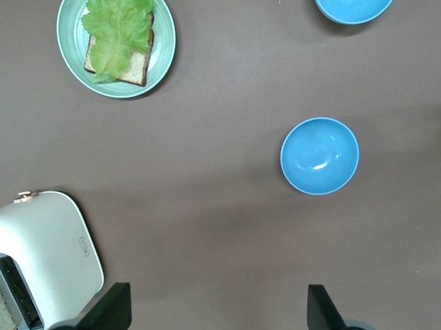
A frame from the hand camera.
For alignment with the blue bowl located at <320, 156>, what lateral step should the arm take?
right 158 millimeters
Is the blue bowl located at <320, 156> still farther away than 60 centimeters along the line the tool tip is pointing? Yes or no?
no
